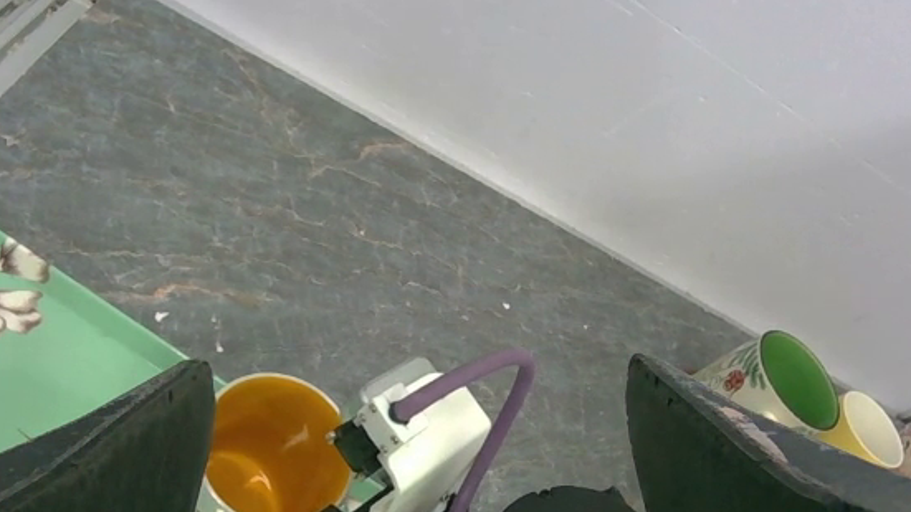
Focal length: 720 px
Q1. Is the gap between the fingertips and the orange-lined cup at (x=268, y=458) smaller than 0.5 meters? Answer yes or no.
A1. Yes.

